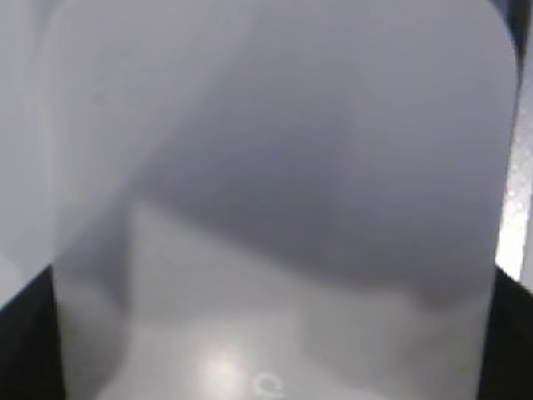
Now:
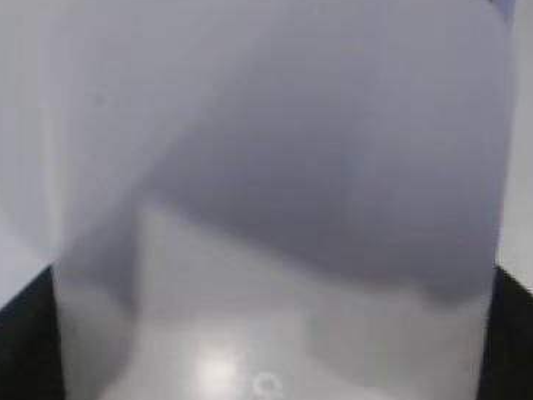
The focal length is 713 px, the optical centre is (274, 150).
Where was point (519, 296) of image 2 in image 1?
on the gripper
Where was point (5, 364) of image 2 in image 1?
on the gripper
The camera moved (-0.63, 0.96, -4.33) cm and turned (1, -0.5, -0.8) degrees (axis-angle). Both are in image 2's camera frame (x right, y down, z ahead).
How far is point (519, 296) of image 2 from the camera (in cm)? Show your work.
Match in image 1: it moves with the camera, so can't triangulate
Depth ~ 10.1 cm
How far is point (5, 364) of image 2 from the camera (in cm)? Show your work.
Match in image 1: it moves with the camera, so can't triangulate
Depth ~ 8.4 cm
